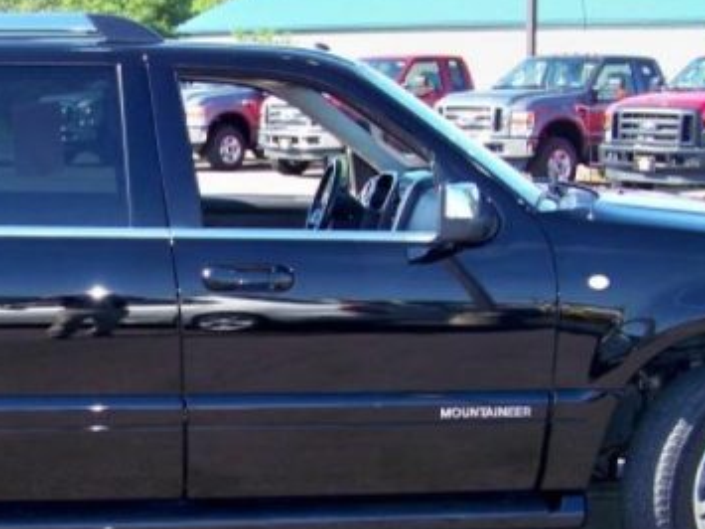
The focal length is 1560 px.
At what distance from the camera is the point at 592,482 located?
5564 mm

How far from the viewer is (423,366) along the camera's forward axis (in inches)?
202

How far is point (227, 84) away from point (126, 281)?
90 cm

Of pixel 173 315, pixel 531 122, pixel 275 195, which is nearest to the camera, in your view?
pixel 173 315

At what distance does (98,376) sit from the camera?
16.1 feet

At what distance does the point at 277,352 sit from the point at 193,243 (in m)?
0.44

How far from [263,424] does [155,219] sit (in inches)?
29.3

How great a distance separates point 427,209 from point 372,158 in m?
0.70

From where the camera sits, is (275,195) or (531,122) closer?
(275,195)

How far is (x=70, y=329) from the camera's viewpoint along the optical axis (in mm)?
4885

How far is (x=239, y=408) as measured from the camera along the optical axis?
5.00m

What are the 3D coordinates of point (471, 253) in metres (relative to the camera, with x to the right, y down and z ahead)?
(0.38, -0.03, 5.17)

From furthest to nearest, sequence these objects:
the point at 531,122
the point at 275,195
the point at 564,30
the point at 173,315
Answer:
the point at 564,30 → the point at 531,122 → the point at 275,195 → the point at 173,315

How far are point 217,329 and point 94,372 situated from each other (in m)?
0.42

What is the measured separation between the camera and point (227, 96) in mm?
25721

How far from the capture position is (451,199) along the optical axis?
197 inches

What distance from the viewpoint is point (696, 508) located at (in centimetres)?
533

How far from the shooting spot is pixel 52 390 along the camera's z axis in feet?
16.1

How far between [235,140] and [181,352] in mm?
21290

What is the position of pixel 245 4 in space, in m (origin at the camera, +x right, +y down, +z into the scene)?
(-5.08, -12.15, 74.49)

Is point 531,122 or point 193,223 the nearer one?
point 193,223

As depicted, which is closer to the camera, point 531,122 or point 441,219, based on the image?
point 441,219

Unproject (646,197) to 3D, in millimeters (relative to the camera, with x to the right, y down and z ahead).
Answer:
(1113, -247, 6166)
